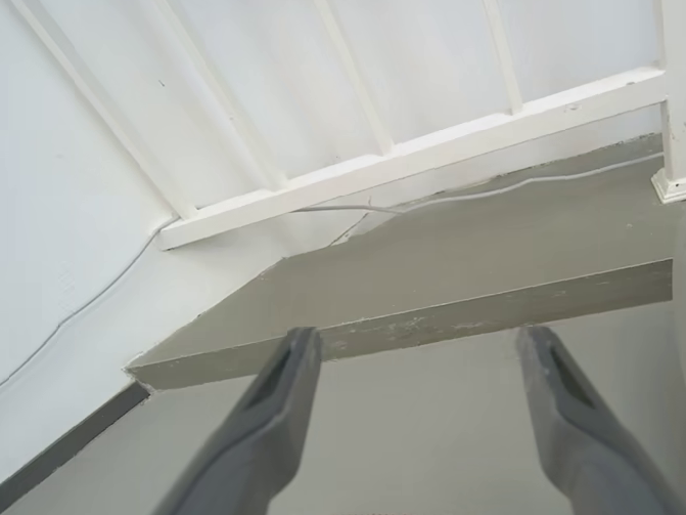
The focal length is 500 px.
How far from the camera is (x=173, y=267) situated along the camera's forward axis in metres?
0.988

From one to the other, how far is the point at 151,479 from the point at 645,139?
1.004m

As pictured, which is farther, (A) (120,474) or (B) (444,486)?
(A) (120,474)

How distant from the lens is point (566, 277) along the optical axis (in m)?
0.646

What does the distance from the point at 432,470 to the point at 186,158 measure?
677 mm

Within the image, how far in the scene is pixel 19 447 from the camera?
952 millimetres

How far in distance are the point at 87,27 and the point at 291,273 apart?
0.512 metres

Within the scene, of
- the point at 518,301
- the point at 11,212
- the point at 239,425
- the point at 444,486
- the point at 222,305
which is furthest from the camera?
the point at 222,305

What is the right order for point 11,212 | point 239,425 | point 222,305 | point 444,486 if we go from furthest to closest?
point 222,305 > point 11,212 > point 444,486 > point 239,425

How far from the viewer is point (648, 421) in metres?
0.513

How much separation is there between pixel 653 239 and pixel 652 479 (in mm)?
677

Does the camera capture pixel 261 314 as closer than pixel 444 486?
No

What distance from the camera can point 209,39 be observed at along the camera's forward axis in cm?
90.6

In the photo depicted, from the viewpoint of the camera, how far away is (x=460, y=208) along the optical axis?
36.15 inches

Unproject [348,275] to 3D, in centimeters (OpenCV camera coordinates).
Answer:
(1.0, 3.5, 91.0)

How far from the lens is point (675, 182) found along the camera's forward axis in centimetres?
66.9

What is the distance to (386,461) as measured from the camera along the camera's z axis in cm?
64.1

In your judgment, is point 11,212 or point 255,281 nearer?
point 11,212

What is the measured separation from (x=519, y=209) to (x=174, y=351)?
2.239 feet

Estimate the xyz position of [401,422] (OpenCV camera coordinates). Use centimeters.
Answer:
(8.1, 23.1, 68.0)

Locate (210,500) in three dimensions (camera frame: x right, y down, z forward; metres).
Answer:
(-0.018, 0.034, 0.069)

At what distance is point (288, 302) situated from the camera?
36.61 inches

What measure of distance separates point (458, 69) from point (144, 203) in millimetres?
601
